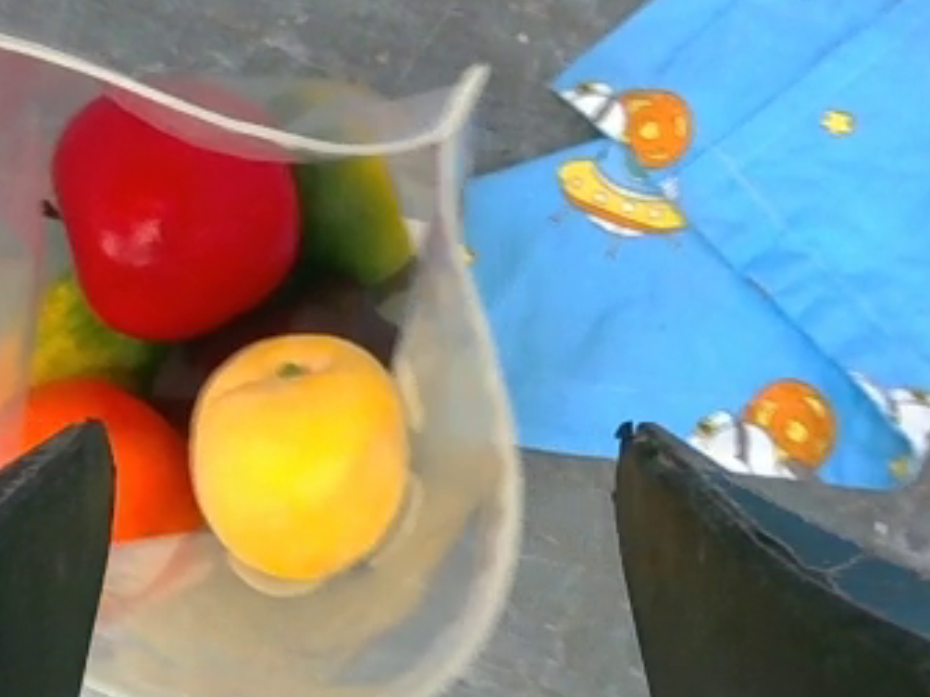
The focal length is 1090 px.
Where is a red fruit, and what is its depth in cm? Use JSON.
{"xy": [181, 229], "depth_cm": 31.3}
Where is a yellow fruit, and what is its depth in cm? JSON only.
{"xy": [298, 429], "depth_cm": 27.7}
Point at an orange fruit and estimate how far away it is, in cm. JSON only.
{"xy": [156, 498], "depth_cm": 30.6}
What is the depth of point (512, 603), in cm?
39.7
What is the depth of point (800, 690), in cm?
8.5
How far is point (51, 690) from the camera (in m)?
0.120
